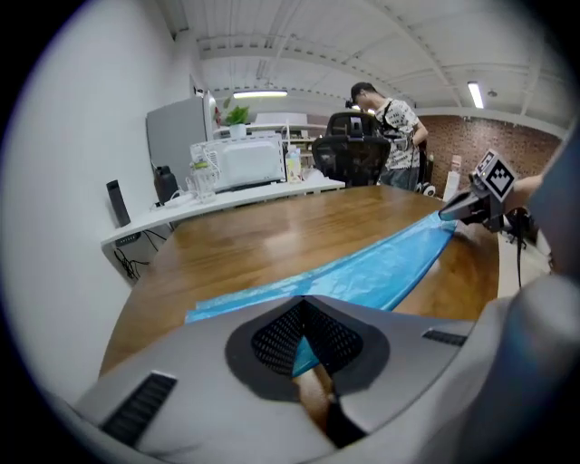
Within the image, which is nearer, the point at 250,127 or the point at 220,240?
the point at 220,240

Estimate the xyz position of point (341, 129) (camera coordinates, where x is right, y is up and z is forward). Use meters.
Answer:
(0.255, 0.604, 0.705)

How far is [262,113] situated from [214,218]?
13.119 ft

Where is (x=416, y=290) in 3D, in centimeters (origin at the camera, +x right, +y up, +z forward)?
(14.7, -7.8, 13.1)

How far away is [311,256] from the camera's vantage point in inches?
8.43

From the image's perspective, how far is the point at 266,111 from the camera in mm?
2894

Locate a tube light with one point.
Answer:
[260, 94]

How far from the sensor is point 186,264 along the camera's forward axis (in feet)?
0.66

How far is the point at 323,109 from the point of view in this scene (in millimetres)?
3043

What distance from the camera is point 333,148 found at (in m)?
0.75

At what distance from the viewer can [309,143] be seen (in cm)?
326.9

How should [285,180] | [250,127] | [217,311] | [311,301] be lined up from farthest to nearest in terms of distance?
[250,127] > [285,180] > [217,311] > [311,301]

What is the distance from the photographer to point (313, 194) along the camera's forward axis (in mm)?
536

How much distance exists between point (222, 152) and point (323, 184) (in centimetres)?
49.5

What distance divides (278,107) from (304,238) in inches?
162.75

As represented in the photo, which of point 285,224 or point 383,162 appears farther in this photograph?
point 383,162

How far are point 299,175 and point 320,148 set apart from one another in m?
0.31

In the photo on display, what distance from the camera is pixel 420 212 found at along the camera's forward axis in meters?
0.34
